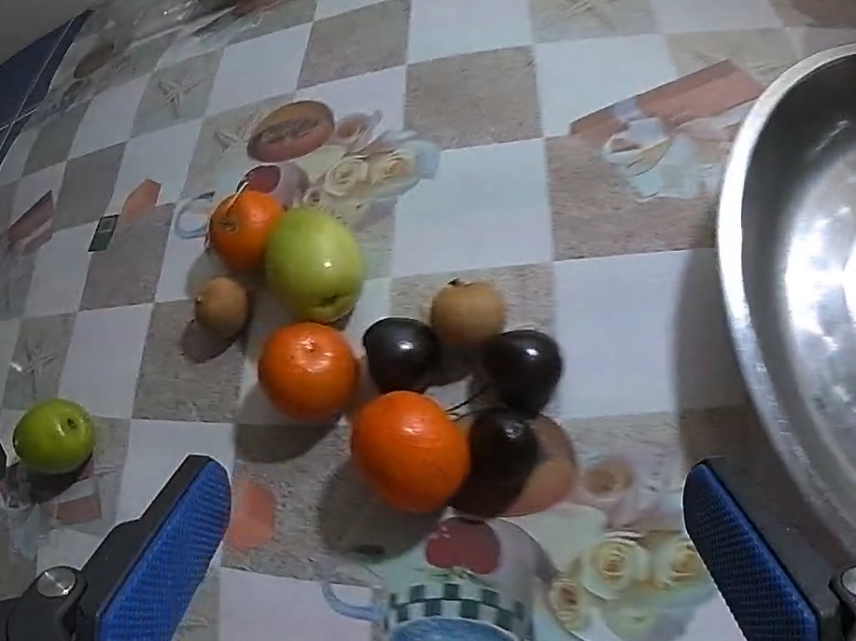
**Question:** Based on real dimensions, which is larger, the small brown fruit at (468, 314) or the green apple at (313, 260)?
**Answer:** green apple

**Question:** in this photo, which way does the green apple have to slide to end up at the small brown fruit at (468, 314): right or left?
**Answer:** right

